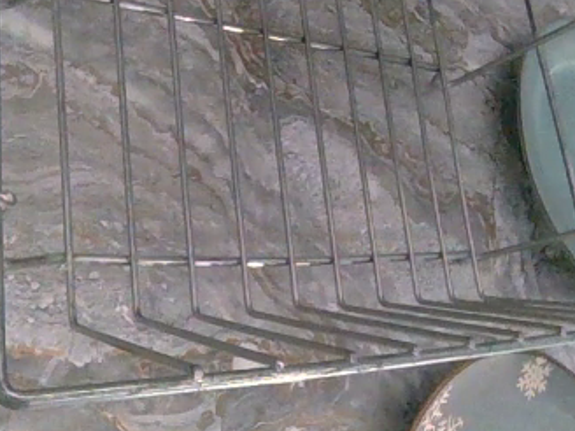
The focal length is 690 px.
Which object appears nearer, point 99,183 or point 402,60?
point 99,183

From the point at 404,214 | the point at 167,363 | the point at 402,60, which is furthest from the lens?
the point at 402,60

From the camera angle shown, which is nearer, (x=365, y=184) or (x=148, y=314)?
(x=148, y=314)

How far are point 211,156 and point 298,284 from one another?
76mm

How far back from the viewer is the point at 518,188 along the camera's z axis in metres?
0.466

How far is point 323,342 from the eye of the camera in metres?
0.338

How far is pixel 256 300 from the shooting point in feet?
1.060

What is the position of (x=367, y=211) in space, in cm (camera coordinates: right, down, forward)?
(4.3, -0.2, 37.7)

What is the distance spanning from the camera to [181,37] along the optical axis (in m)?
0.336

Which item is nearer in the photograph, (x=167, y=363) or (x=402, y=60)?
(x=167, y=363)

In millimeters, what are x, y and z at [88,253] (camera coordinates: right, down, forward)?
(-82, 16, 281)

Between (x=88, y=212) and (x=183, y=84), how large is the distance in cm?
8.3

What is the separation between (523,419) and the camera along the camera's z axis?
1.287 feet

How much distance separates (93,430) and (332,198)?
0.170 metres

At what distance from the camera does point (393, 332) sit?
0.342 m

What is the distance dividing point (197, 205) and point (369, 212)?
4.12 inches

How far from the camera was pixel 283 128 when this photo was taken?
0.359 m

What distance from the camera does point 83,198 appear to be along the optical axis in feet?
0.937

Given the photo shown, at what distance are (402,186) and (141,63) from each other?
6.53 inches

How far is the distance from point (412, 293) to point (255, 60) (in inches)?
6.02

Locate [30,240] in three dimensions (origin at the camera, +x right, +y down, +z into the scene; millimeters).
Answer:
(-102, 10, 268)

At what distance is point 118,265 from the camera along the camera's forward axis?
0.942ft

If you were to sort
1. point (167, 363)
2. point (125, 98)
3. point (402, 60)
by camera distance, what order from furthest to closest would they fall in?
point (402, 60) → point (125, 98) → point (167, 363)
